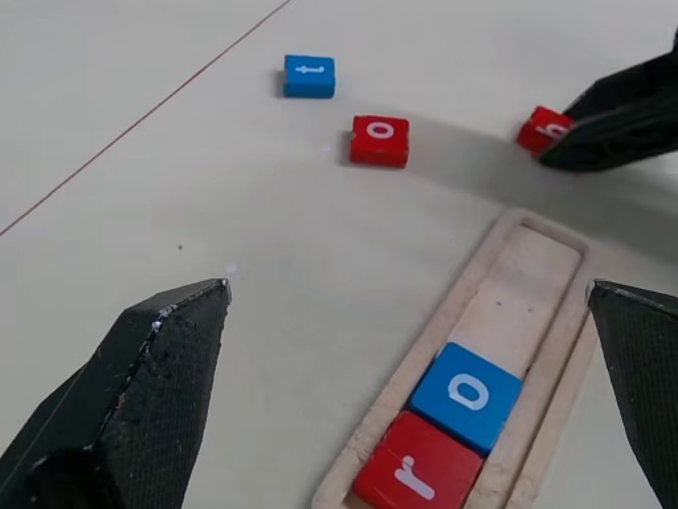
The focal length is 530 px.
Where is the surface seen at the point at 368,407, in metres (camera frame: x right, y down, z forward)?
(0.010, 0.053, 0.182)

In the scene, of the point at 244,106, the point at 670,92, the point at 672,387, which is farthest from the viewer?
the point at 244,106

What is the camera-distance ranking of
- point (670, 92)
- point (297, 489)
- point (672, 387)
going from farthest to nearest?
1. point (670, 92)
2. point (297, 489)
3. point (672, 387)

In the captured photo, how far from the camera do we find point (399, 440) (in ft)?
0.547

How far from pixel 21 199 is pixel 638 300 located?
0.234m

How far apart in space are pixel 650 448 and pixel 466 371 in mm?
107

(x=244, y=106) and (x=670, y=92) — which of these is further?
(x=244, y=106)

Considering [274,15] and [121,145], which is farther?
[274,15]

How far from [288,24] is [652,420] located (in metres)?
0.318

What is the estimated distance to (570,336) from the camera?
19.8 cm

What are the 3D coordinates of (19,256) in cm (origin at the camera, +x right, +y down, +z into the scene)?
(-12.7, 0.1, 21.2)

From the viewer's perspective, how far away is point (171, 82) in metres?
0.280

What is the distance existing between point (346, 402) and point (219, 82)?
7.78 inches

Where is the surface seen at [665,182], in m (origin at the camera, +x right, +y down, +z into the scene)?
(0.169, -0.038, 0.262)

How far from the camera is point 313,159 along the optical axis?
0.866ft

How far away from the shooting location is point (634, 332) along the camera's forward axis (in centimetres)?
8.4

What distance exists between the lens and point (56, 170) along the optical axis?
0.236m

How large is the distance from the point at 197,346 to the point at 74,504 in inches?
1.23

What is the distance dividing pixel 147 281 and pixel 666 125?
23.3cm

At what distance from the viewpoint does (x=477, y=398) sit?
178 millimetres

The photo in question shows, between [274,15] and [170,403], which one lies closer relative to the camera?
[170,403]

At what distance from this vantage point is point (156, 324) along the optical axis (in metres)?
0.073

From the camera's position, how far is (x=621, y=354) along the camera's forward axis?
0.288 feet
